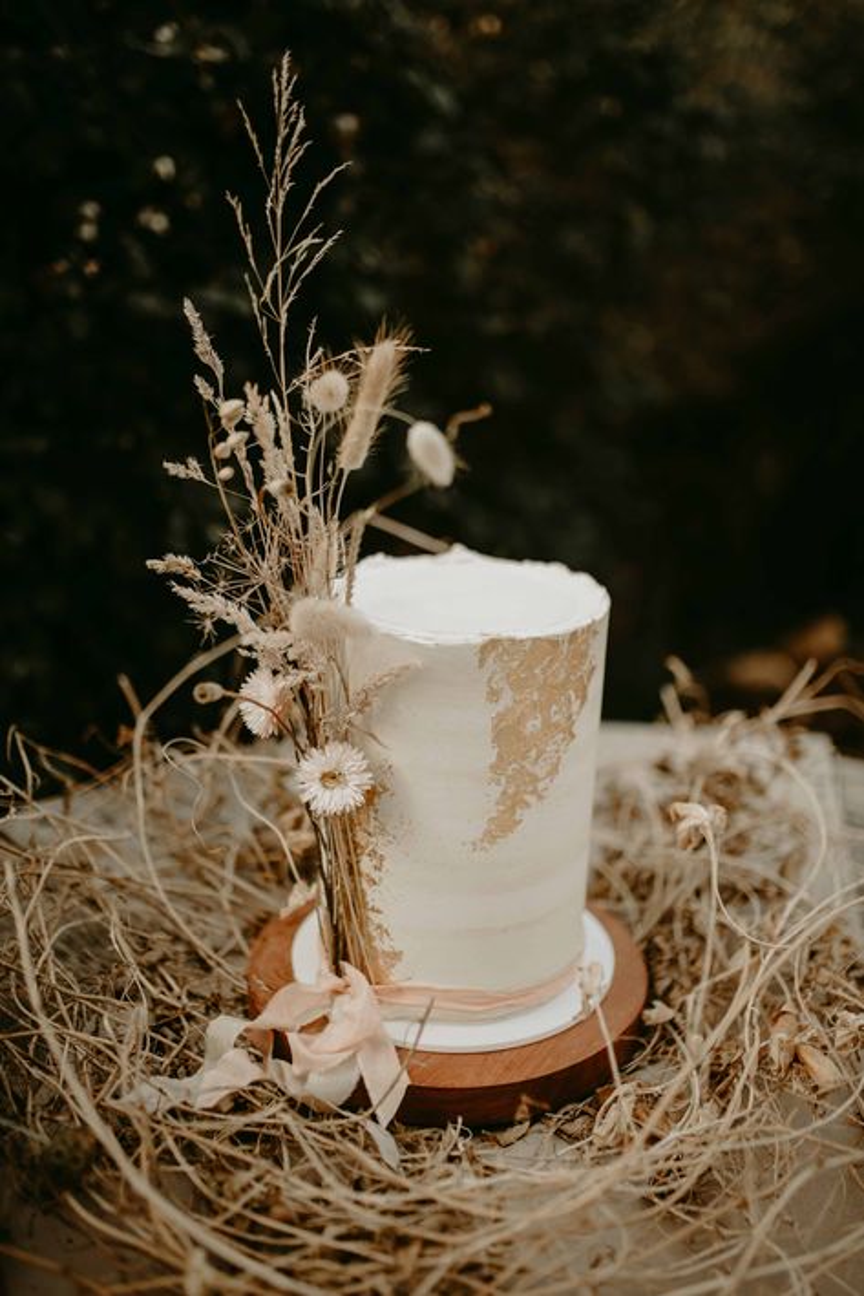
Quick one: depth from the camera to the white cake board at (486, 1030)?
I'd estimate 75.0 cm.
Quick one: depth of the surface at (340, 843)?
I'd estimate 73.3 cm.
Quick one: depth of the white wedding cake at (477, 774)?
I'd estimate 71.5 cm.
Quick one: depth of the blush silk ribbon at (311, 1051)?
I'd estimate 72.4 cm.
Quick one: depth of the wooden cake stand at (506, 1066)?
I'd estimate 73.3 cm.
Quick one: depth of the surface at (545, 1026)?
I'd estimate 75.4 cm.
